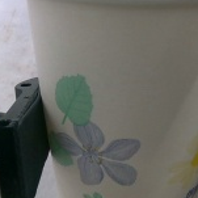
The distance between the lens and the paper cup located at (134, 109) is six centimetres.
The distance between the lens and the spot at pixel (168, 171) is seven centimetres.
The spot at pixel (92, 112) has a depth from the camera of seven centimetres.
